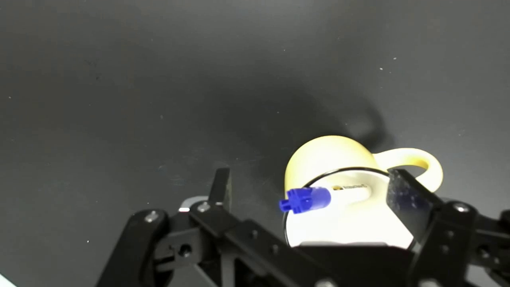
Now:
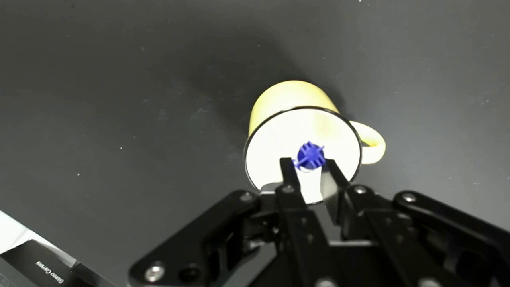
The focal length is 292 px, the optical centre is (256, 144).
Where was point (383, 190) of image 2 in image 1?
hidden
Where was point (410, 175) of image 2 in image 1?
hidden
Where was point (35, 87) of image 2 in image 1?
[53, 154]
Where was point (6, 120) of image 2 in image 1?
[21, 185]
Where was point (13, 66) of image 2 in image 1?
[34, 133]
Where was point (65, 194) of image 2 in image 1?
[73, 261]
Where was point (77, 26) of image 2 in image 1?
[99, 96]
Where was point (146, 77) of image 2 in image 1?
[163, 144]
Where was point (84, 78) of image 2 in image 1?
[101, 145]
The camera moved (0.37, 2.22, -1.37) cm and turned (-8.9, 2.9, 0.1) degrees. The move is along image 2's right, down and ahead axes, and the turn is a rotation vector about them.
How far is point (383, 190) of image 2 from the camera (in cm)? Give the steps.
Same point in image 1: hidden, so can't triangulate
Depth ≈ 35.9 cm
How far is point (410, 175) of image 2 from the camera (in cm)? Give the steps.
Same point in image 1: hidden, so can't triangulate
Depth ≈ 34.7 cm
